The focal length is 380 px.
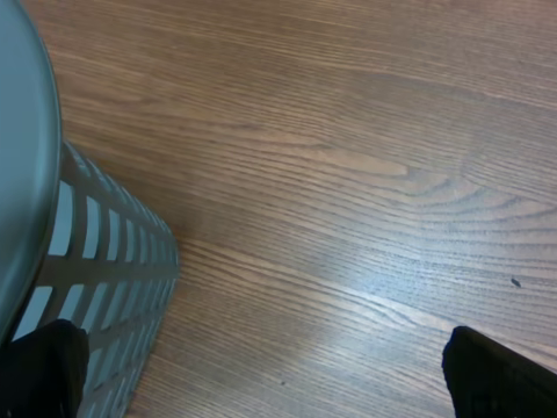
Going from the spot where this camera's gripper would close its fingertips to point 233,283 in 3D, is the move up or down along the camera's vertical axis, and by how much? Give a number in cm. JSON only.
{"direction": "down", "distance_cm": 3.5}

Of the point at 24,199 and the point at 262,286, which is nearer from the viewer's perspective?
the point at 24,199

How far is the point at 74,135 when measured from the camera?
38.3cm

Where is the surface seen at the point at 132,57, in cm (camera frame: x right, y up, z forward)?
(-15.6, 16.2, 39.6)

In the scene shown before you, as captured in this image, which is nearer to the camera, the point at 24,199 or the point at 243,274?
the point at 24,199

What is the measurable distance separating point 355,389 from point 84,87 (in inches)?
15.81

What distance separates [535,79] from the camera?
36.8 cm

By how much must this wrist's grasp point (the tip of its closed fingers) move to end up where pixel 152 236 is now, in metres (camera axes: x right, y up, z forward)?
(-0.076, 0.017, 0.144)

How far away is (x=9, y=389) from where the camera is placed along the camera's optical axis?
0.068 m

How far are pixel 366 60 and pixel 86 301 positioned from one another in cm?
34.0

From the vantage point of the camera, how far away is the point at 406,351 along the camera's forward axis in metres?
0.329

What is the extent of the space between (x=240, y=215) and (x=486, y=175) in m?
0.231

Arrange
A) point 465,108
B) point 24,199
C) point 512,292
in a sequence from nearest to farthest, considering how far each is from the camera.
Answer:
1. point 24,199
2. point 512,292
3. point 465,108

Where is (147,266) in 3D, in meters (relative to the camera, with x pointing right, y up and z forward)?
(-0.079, -0.035, 0.225)

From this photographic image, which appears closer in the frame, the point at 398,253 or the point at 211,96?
the point at 398,253

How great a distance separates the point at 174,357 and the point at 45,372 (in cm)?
28.1

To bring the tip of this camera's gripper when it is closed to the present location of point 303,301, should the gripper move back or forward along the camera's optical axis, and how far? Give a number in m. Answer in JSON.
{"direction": "forward", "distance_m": 0.246}

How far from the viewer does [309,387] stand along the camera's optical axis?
329 millimetres

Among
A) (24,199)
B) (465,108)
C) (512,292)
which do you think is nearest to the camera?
(24,199)

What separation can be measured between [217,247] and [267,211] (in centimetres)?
5.8

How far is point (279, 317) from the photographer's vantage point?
340 mm

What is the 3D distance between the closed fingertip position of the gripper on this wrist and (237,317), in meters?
0.258

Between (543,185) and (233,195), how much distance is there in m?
0.284

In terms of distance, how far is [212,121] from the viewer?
1.238 ft

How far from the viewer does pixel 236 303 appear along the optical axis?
34.4cm

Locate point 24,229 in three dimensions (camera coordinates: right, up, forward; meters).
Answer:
(-0.053, -0.004, 0.077)

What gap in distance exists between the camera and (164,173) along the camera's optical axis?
370 millimetres
